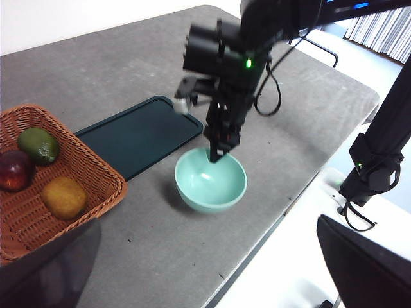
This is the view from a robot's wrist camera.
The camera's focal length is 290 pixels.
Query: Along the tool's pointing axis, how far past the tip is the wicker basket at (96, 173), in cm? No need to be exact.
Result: About 35 cm
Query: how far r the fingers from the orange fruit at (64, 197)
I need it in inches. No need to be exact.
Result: About 16 in
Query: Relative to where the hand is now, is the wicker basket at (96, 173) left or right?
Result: Left
